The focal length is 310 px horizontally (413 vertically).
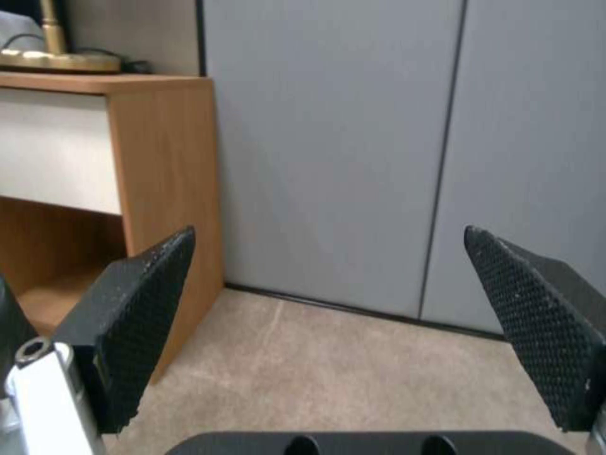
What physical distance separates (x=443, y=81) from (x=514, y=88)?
133 millimetres

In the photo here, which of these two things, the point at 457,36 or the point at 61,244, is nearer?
the point at 457,36

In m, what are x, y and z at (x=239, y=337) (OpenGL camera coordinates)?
(-0.155, -0.203, -0.744)

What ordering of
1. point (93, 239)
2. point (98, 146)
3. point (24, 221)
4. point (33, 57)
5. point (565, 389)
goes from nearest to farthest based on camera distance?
1. point (565, 389)
2. point (98, 146)
3. point (33, 57)
4. point (24, 221)
5. point (93, 239)

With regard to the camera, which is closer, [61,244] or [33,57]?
[33,57]

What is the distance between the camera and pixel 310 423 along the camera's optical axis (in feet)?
1.880

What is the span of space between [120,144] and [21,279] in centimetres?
47.5

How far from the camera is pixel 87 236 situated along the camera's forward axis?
877mm

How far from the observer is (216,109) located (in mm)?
762

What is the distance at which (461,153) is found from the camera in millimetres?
656

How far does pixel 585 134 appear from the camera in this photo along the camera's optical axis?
590 mm

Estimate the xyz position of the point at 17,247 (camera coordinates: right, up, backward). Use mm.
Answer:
(-661, -38, -705)

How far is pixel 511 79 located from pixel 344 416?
0.586 meters

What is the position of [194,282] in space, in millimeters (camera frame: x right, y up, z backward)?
(-266, -104, -748)

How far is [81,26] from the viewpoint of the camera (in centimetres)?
78.1

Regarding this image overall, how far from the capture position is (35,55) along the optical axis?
22.65 inches

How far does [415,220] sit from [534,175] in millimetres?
246

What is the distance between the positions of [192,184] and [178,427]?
0.373 m

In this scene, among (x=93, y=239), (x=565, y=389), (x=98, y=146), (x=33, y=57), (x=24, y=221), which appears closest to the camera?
(x=565, y=389)

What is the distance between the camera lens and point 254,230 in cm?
84.1

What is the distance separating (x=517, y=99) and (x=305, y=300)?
1.975ft

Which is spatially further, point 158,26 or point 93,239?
point 93,239

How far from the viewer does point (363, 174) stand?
2.367ft
